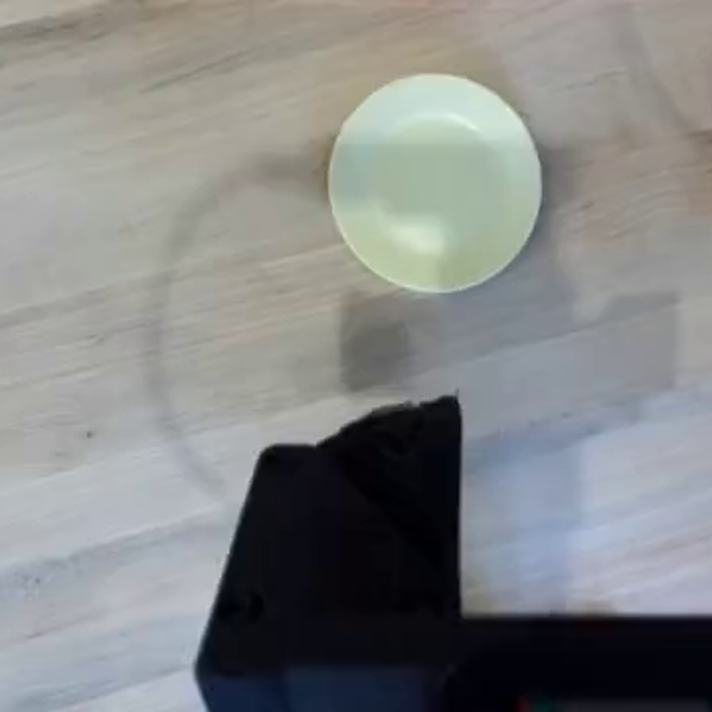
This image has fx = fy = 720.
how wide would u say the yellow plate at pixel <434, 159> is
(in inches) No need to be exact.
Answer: 5 inches or so.
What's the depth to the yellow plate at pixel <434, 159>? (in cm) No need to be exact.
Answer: Around 39 centimetres.
